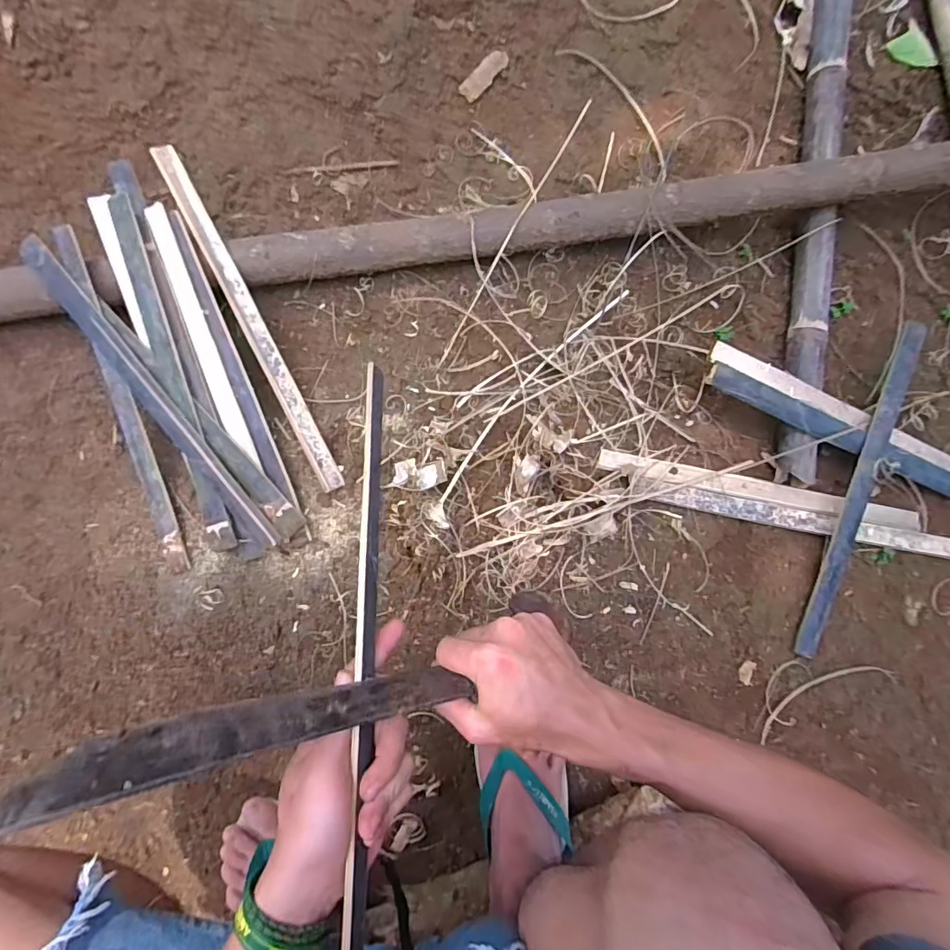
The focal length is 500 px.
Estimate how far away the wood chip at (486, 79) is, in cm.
71.8
